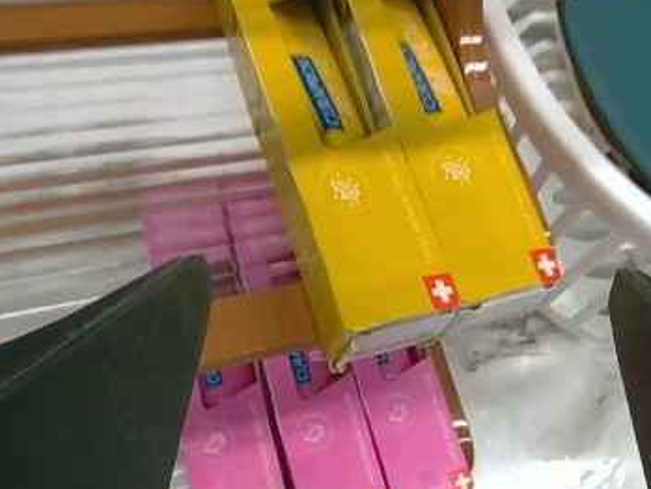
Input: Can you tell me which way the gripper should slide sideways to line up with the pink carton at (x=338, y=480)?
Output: Left.
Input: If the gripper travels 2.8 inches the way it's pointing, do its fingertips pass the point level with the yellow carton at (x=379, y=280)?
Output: Yes.
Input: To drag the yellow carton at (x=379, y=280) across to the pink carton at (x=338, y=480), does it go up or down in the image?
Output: Down.
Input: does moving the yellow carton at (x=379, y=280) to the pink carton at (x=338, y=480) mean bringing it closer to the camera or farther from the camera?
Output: Farther.
